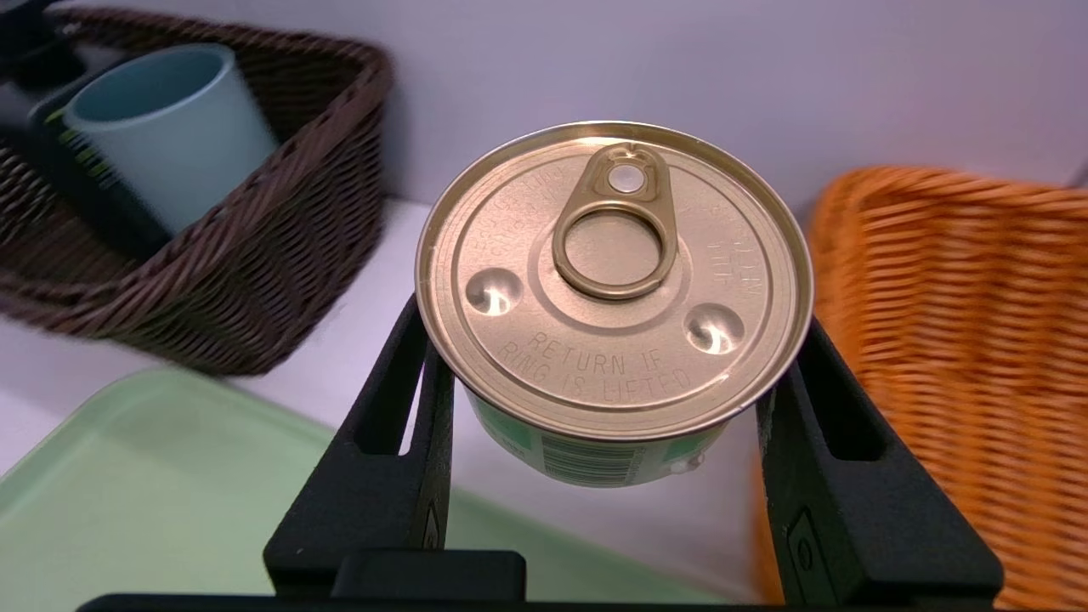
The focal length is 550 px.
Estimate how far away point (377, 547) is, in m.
0.069
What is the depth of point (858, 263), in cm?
21.8
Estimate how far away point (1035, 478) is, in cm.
21.7
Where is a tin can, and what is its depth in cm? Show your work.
Position in the image: (614, 298)
Edges: (473, 163), (738, 413)
Size in the image = sqrt((738 - 473)^2 + (413 - 163)^2) = 364 px
Physical size: about 6.6 cm
Depth = focal length * physical size / size in the image = 550 * 6.6 / 364 = 10.0 cm
